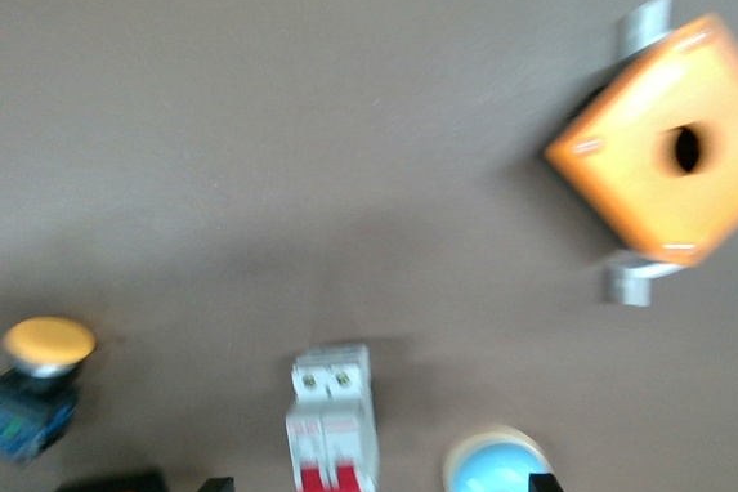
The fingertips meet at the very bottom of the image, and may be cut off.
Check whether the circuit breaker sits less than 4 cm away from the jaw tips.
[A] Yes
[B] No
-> B
